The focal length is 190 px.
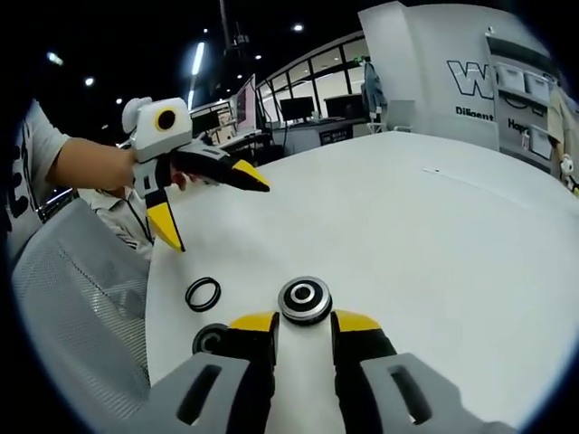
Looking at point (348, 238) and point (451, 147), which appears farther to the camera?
point (451, 147)

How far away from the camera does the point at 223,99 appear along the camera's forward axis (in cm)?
392.9

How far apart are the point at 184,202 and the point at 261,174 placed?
251 millimetres

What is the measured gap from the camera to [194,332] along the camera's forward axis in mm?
143

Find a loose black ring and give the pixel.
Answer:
(204, 293)

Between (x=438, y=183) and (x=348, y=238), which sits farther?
(x=438, y=183)

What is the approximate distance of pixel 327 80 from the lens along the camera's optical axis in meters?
2.807

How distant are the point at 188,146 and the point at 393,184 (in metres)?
0.339

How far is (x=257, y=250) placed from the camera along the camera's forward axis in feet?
0.775

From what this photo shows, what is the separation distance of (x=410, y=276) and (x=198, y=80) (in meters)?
4.411

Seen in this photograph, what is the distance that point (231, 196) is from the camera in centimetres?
43.7

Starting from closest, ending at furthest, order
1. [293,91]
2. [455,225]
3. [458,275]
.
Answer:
[458,275] < [455,225] < [293,91]

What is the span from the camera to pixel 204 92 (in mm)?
3246

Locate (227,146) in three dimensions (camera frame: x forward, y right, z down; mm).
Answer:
(654, -265, -287)

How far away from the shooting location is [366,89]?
5.471 feet

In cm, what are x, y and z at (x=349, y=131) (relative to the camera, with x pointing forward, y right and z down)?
(196.2, 59.6, -104.2)

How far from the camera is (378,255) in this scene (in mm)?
186

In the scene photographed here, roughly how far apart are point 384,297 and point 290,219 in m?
0.181
